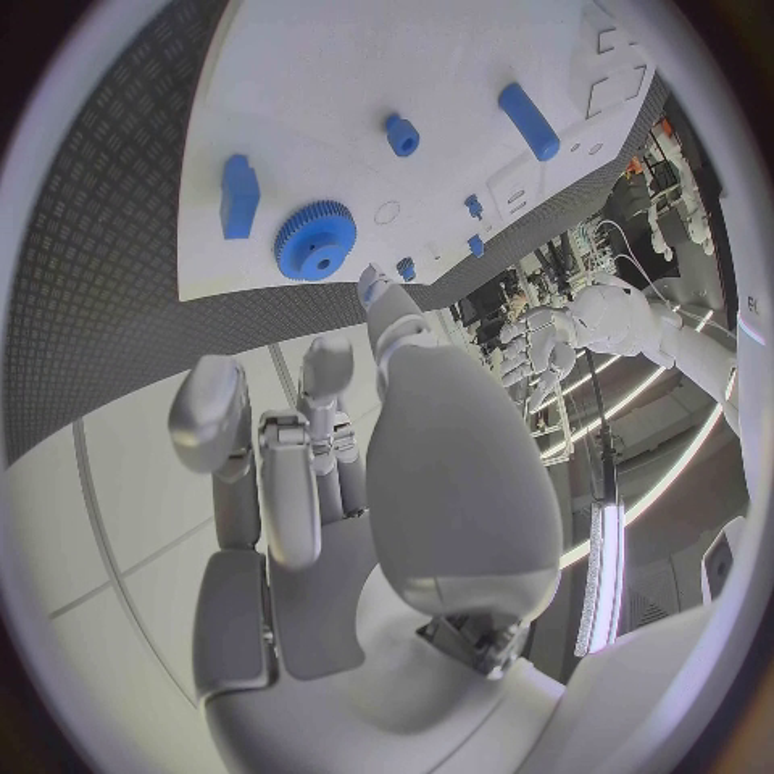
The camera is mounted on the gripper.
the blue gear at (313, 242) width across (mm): 57
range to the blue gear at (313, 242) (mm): 126
